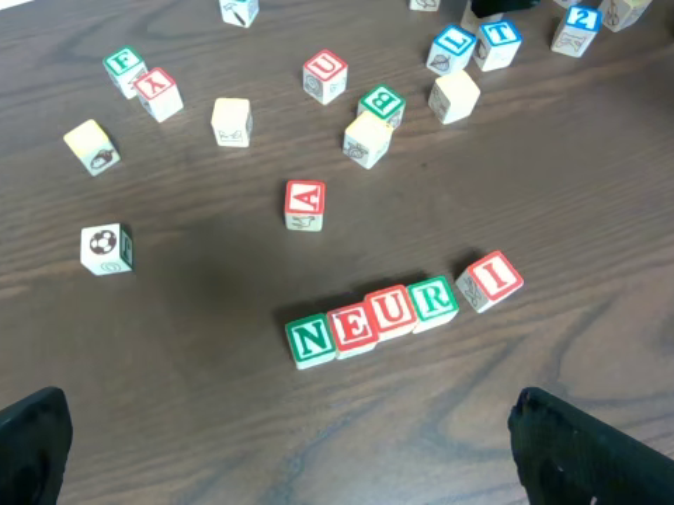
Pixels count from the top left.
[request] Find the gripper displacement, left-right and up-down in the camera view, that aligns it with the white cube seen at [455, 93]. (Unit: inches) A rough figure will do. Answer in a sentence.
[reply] In the plane at right angles to the fingers, the tool must move to align with the white cube seen at [455, 93] by 6 in to the right and 1 in up.
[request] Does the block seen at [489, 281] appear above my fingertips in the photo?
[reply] Yes.
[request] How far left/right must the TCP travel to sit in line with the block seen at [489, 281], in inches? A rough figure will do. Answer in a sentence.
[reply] Compared with the fingertips, the block seen at [489, 281] sits off to the side by 6 in to the right.
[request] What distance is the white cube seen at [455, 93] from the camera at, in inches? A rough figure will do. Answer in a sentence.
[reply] The white cube seen at [455, 93] appears at a camera distance of 15 in.
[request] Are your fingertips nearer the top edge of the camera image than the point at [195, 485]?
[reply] Yes.
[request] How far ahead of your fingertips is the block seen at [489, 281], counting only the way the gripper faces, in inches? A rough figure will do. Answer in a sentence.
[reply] Ignoring sideways offset, the block seen at [489, 281] is ahead of the fingertips along the gripper's axis by 8 in.
